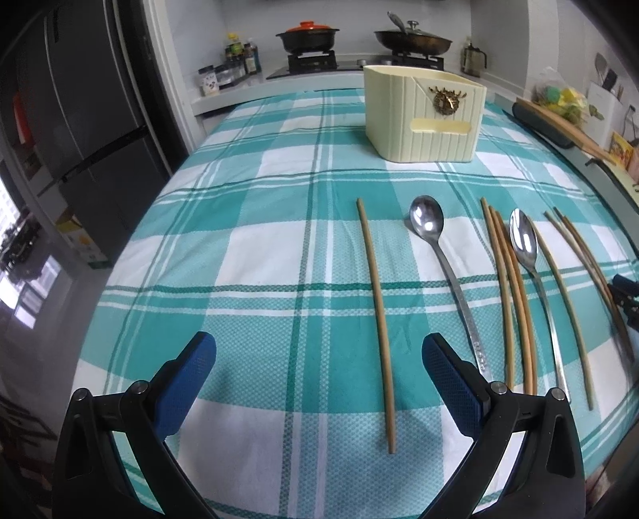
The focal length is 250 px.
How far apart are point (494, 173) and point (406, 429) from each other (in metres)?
0.35

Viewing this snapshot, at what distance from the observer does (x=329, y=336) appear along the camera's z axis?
0.17m

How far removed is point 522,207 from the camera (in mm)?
230

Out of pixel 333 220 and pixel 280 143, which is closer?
pixel 333 220

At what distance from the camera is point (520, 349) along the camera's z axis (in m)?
0.13

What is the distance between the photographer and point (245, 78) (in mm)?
771

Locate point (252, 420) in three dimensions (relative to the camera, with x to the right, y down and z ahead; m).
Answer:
(-0.042, 0.100, 0.131)

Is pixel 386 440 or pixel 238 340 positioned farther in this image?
pixel 238 340

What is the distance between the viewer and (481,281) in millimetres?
175

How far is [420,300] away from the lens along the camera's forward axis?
175 mm

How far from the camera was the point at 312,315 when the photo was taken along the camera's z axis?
0.582 feet

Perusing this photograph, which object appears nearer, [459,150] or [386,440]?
[386,440]

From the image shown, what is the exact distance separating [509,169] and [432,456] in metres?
0.41

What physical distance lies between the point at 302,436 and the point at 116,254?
5.206 feet

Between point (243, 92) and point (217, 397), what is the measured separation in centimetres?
78.2

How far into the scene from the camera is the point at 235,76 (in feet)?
2.28

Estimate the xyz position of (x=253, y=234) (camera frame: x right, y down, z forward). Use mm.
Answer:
(-64, -30, 239)

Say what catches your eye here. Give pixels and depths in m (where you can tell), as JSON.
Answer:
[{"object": "spoon", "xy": [443, 263], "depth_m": 0.192}, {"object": "pan", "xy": [413, 38]}, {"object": "cream utensil holder", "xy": [423, 116], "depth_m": 0.246}, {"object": "fridge", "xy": [80, 111]}, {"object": "teal plaid tablecloth", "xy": [260, 255], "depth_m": 0.220}, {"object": "red-lidded pot", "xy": [307, 36]}]
